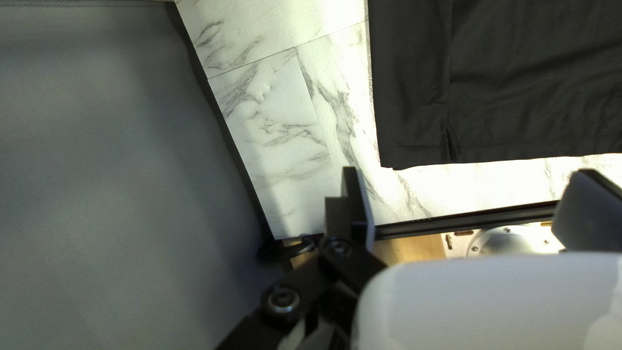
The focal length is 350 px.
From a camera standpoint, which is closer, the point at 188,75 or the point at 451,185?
the point at 451,185

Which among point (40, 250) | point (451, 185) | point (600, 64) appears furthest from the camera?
point (451, 185)

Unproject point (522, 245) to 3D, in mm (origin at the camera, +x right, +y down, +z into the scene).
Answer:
(289, 84, 491)

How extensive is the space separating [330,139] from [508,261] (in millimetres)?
479

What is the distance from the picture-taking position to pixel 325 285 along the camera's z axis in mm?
101

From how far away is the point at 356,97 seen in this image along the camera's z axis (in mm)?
513

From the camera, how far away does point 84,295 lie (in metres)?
0.370

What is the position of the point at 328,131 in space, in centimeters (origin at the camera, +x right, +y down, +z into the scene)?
(2.4, -8.2, 54.8)

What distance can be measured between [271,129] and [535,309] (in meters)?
0.528

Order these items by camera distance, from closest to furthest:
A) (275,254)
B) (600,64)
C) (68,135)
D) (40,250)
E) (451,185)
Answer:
(40,250)
(68,135)
(600,64)
(451,185)
(275,254)

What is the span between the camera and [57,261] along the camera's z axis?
13.91 inches

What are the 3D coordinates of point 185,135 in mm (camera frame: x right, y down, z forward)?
(-194, -74, 542)

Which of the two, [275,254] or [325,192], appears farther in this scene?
[275,254]

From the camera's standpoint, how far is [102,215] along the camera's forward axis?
404 millimetres

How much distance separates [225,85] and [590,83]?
49.1 cm

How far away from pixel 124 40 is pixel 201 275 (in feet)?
1.123

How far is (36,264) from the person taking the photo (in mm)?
337

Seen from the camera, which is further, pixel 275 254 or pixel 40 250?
pixel 275 254

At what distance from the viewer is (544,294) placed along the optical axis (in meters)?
0.073

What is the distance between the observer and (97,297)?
383 millimetres

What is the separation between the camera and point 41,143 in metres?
0.360

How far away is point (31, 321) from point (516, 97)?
1.915 ft

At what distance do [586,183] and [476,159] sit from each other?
388 millimetres
